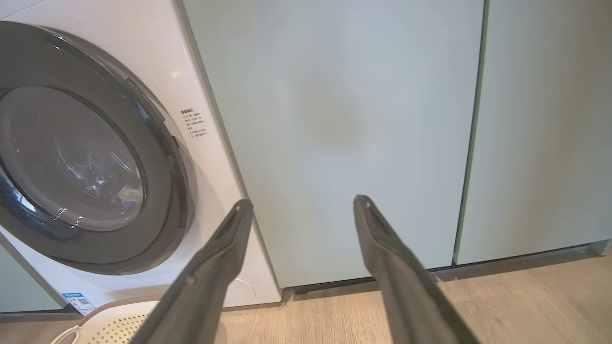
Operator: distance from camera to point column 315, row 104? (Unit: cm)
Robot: 37.9
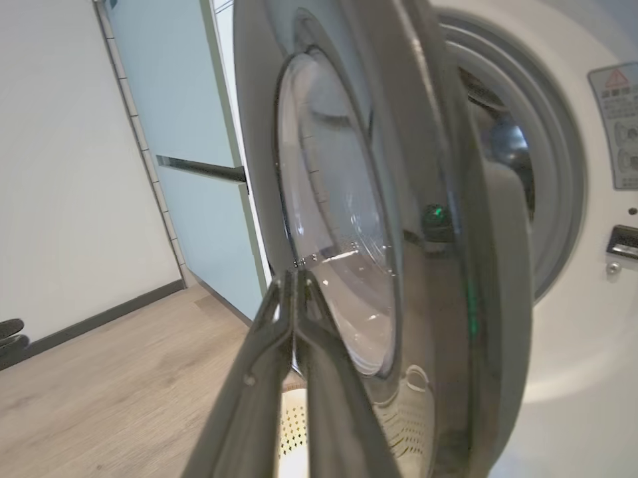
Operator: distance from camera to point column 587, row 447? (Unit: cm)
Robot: 26.9
